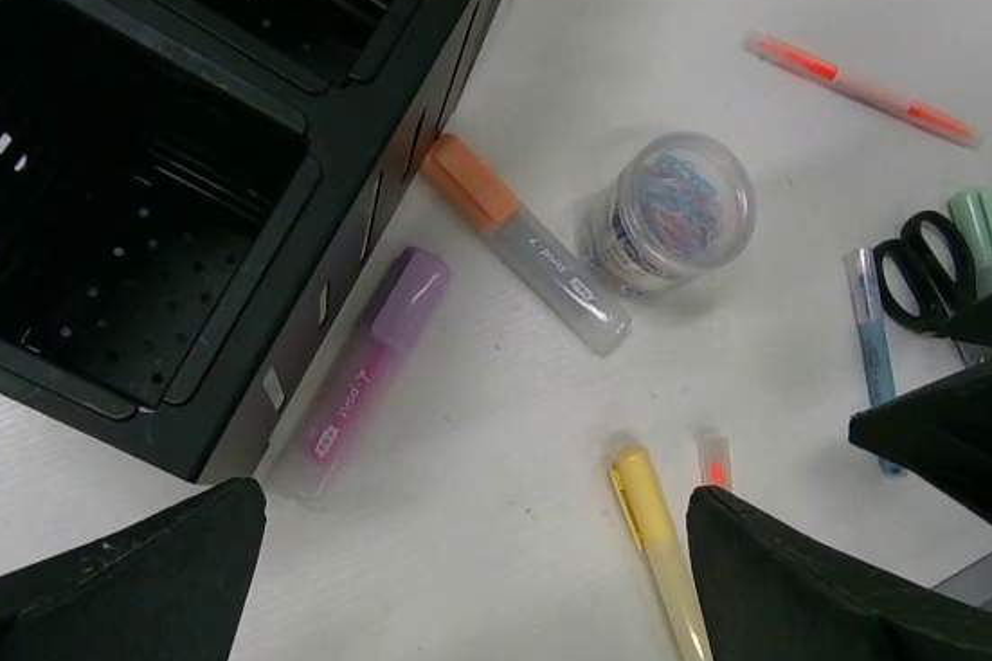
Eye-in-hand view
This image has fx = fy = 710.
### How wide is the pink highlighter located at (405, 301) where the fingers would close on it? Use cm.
about 2.1 centimetres

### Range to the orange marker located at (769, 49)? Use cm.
about 36.0 centimetres

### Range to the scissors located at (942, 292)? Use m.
about 0.373 metres

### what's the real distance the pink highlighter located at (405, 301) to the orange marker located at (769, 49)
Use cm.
about 23.9 centimetres

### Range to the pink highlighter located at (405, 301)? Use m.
about 0.288 metres

